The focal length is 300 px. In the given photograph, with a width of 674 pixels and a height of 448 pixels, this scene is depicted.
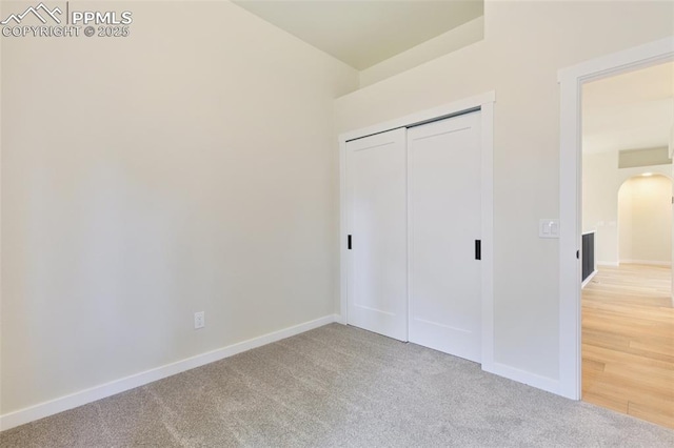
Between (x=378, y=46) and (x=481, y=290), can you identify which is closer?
(x=481, y=290)

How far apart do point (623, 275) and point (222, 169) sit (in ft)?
26.3

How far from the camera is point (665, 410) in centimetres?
183

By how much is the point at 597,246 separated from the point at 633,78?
19.6 feet

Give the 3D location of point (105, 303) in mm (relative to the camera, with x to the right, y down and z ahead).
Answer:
(-1562, 537, 2051)

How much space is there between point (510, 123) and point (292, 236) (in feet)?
7.00

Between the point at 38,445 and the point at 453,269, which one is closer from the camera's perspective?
the point at 38,445

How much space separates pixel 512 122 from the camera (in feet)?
7.19

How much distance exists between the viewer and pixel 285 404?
6.32 ft

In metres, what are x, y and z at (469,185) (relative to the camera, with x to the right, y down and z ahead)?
(1.08, -0.31, 2.48)

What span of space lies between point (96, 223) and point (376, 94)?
263 centimetres

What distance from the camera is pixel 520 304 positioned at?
7.11 ft

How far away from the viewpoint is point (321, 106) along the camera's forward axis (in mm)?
3432

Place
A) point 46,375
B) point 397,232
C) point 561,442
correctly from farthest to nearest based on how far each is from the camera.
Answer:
point 397,232
point 46,375
point 561,442

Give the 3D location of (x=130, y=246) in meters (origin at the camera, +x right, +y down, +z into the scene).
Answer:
(-1.46, 0.16, 2.14)

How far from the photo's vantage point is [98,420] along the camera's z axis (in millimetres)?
1807

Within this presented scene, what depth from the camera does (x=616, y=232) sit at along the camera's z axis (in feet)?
24.4

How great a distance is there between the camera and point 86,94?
6.50 feet

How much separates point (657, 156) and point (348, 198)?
851 centimetres

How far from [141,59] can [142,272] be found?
1546 mm

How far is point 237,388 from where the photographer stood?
2127 mm

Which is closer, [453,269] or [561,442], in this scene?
[561,442]

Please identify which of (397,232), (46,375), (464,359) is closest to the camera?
(46,375)
